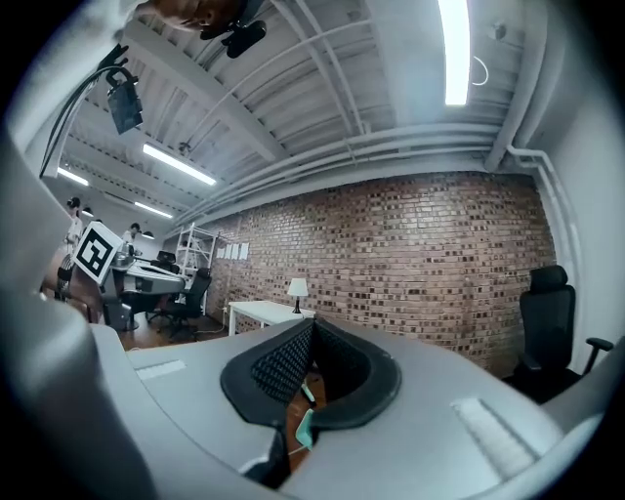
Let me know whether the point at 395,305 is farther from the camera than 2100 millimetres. no
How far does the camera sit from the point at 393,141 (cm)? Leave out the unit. 141
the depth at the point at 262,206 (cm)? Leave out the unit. 263
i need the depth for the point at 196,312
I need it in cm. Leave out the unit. 185
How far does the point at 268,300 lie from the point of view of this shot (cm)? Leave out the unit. 202
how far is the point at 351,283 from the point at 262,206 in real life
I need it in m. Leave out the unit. 2.10
